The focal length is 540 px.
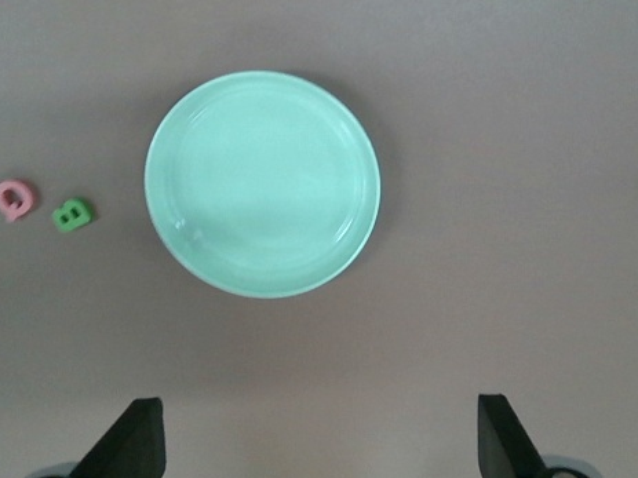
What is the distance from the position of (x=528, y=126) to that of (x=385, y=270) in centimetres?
18.4

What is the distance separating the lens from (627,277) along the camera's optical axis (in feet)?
1.62

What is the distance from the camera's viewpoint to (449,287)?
507mm

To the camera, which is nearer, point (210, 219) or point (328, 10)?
point (328, 10)

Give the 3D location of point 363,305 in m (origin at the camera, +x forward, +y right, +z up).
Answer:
(0.518, 0.043, -0.064)

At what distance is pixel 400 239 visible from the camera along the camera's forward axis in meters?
0.49

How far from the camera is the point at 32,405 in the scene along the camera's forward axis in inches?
22.80

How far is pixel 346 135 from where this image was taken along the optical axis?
17.71 inches

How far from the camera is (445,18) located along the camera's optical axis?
421 mm

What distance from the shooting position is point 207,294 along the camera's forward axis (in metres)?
0.52

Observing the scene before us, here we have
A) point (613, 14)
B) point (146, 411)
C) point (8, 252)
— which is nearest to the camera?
point (146, 411)

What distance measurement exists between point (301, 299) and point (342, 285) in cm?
4.2

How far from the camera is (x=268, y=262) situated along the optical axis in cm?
49.9

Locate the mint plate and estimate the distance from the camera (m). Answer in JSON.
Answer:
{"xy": [262, 183], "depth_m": 0.476}

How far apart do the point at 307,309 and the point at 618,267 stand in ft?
0.98

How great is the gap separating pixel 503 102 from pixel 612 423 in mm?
368

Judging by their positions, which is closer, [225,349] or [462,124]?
[462,124]

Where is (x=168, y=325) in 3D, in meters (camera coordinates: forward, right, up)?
(0.537, -0.146, -0.084)
